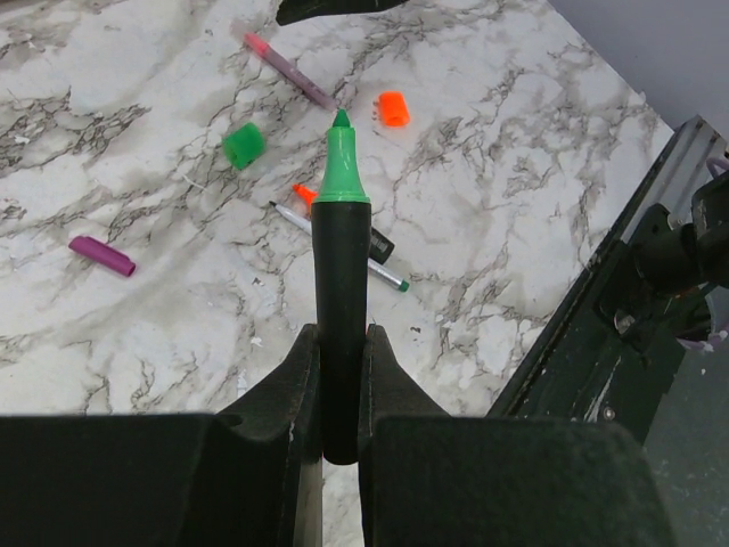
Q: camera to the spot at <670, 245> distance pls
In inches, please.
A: 17.9 in
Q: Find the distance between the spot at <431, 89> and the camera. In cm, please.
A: 48.4 cm
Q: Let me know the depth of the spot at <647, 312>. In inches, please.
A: 18.6 in
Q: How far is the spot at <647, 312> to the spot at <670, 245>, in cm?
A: 7.4 cm
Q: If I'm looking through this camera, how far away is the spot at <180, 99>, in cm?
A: 37.5 cm
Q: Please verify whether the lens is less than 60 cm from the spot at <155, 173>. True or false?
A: True
